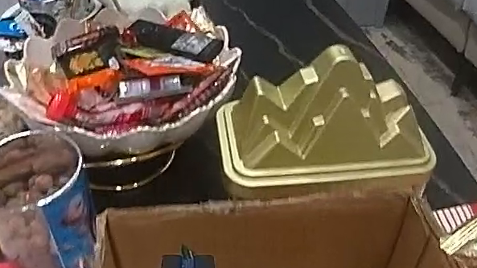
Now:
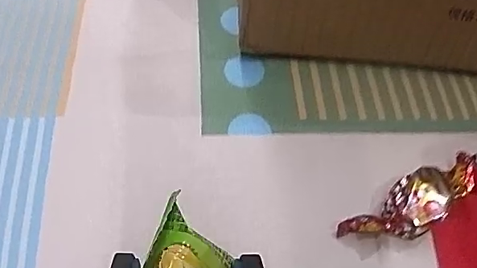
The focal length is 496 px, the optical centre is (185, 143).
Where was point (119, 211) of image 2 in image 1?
out of view
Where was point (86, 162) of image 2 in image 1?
out of view
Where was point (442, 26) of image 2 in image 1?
out of view
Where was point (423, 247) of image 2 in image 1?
out of view
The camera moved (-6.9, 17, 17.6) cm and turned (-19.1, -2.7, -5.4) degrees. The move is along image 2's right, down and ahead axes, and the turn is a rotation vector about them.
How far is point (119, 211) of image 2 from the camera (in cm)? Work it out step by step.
Match in image 1: out of view, so can't triangulate
Depth: about 17.7 cm
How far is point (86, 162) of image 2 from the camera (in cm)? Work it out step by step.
Match in image 1: out of view, so can't triangulate
Depth: about 18.8 cm
